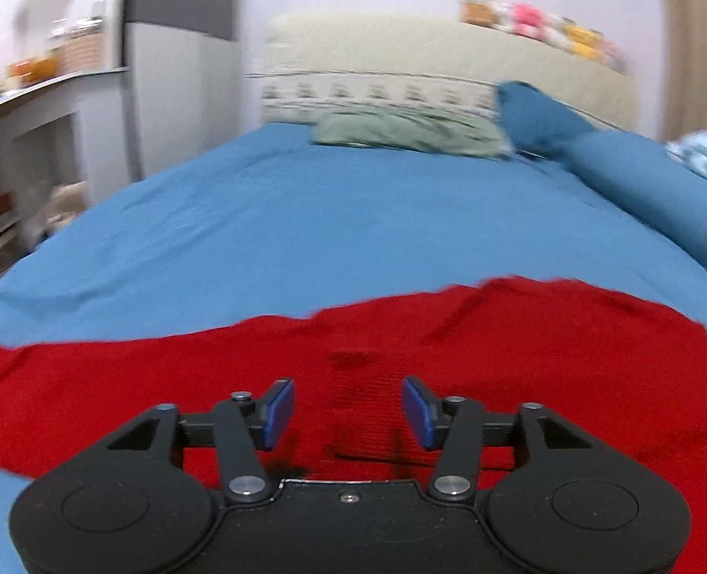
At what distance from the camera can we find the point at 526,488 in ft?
0.18

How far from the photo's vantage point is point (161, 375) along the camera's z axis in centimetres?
20.4

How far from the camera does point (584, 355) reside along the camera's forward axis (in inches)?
9.24

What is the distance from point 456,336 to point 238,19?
6.023 feet

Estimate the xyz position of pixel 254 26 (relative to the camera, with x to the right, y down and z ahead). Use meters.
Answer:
(-0.476, -1.299, 1.308)

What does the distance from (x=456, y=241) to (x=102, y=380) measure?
404mm

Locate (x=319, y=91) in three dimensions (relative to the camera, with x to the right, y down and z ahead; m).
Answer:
(-0.143, -0.853, 1.329)

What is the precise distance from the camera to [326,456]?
164mm

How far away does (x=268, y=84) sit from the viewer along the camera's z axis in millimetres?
1346

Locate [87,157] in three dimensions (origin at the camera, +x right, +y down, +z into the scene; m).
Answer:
(-0.662, -0.339, 0.637)

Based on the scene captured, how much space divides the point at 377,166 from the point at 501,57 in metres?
1.02

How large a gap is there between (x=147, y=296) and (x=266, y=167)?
509 millimetres

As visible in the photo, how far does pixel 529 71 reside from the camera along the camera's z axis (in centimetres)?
117.5

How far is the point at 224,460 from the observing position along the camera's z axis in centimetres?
6.7

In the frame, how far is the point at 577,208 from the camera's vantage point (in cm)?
63.9

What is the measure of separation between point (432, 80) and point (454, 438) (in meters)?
1.52

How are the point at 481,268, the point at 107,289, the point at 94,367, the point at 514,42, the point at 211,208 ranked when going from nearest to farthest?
the point at 94,367 → the point at 107,289 → the point at 481,268 → the point at 211,208 → the point at 514,42

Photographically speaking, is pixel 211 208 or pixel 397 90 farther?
pixel 397 90

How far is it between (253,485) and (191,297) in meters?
0.26

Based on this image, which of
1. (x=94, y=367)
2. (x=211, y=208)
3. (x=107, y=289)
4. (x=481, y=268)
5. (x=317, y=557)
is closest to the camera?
(x=317, y=557)

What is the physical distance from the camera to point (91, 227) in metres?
0.41

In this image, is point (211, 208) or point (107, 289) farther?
point (211, 208)

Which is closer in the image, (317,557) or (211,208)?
(317,557)
